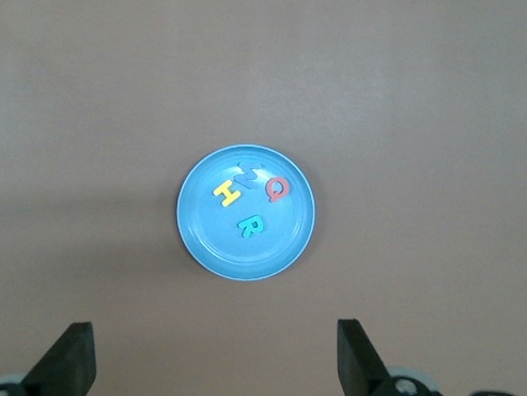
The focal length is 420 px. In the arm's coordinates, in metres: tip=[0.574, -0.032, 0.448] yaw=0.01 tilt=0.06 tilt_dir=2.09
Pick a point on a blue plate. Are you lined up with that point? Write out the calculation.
Blue plate: pixel (245, 202)
Where the gripper would land: (242, 195)
Gap right in the image ≈ 0.004 m
Gap up in the image ≈ -0.011 m
Image right, in the arm's axes = (cos(yaw), sin(yaw)) = (cos(0.01), sin(0.01)) = (1.000, 0.010)
Image up, in the arm's axes = (-sin(yaw), cos(yaw)) = (-0.010, 1.000)
Move = gap right × image right + gap up × image up = 0.004 × (1.000, 0.010) + (-0.011) × (-0.010, 1.000) = (0.004, -0.011) m
New position = tip + move = (0.574, -0.032) + (0.004, -0.011) = (0.578, -0.043) m
Distance to move = √(0.004² + (-0.011)²) = 0.012 m
Lined up (within 0.02 m)? 0.012 < 0.02, so yes
